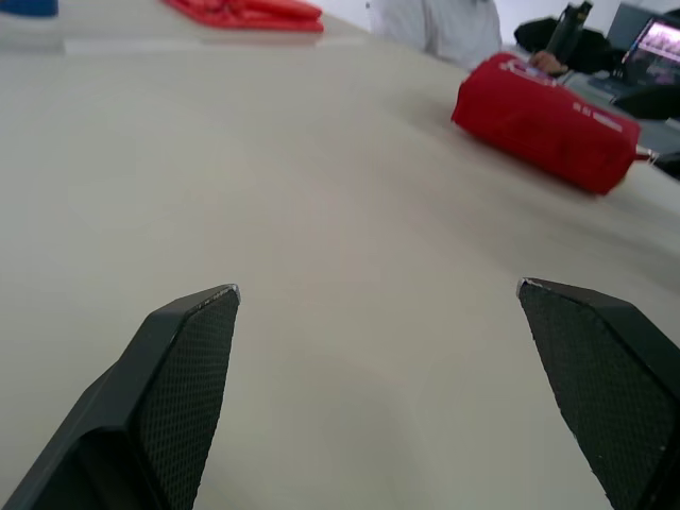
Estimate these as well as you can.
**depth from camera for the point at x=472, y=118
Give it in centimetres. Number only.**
44

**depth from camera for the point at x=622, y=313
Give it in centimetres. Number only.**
7

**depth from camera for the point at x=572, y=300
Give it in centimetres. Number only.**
8

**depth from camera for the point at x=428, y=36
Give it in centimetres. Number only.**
95

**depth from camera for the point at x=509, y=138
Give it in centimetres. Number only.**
43

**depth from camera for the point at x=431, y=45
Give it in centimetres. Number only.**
96

